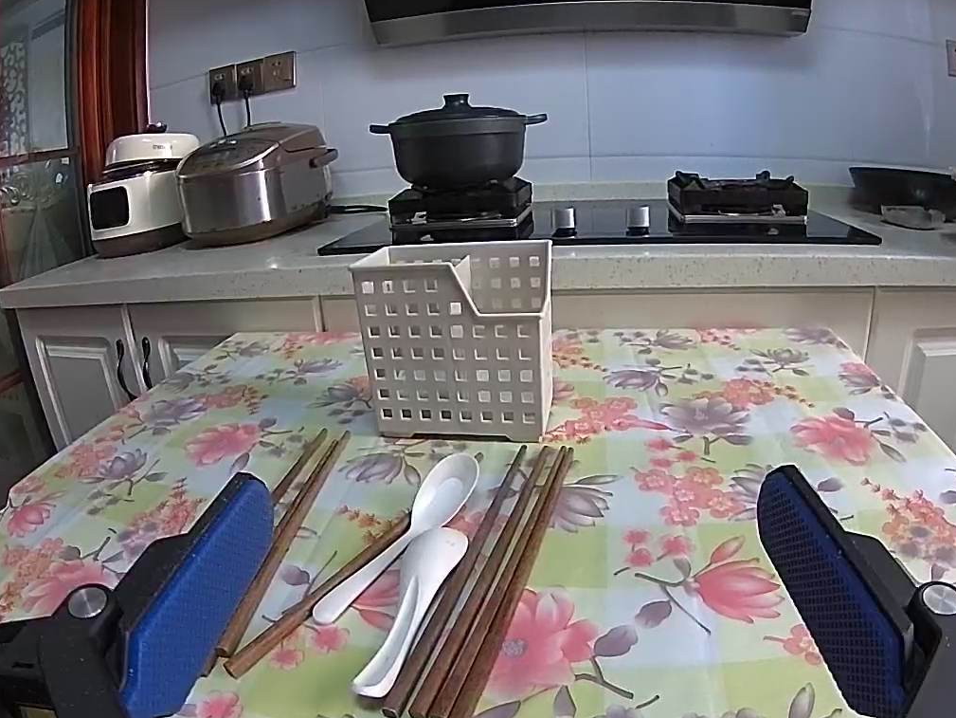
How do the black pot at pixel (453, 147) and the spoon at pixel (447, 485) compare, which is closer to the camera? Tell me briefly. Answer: The spoon, I think.
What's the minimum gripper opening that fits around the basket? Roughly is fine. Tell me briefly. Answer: Probably around 15 cm.
